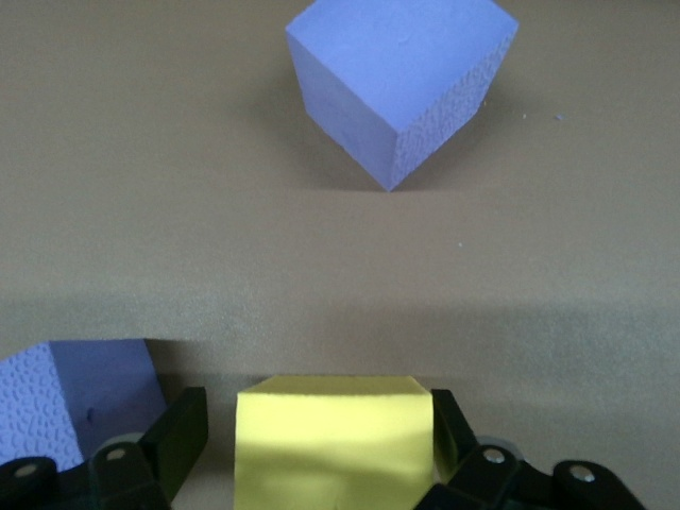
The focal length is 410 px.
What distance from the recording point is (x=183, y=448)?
5.22 inches

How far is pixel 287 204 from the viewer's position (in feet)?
0.66

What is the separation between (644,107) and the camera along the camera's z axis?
201 mm

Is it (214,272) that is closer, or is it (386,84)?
(386,84)

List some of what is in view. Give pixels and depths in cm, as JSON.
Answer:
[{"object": "yellow cube", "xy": [332, 436], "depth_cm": 12.2}]

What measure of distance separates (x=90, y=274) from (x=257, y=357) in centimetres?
9.2

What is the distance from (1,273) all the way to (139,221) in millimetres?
72

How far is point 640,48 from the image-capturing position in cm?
20.7

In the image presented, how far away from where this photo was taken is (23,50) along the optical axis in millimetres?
223

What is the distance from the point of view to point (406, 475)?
0.12 meters

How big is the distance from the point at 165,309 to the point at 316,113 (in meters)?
0.12

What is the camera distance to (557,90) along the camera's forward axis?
0.672ft

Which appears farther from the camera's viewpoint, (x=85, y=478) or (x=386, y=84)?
(x=386, y=84)

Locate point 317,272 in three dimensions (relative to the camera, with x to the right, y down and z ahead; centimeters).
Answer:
(-1.2, 0.6, 19.4)

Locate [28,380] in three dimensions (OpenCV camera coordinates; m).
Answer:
(-0.102, 0.039, 0.132)

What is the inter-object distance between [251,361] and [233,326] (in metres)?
0.02

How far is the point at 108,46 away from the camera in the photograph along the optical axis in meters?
0.22

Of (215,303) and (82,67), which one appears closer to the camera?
(215,303)
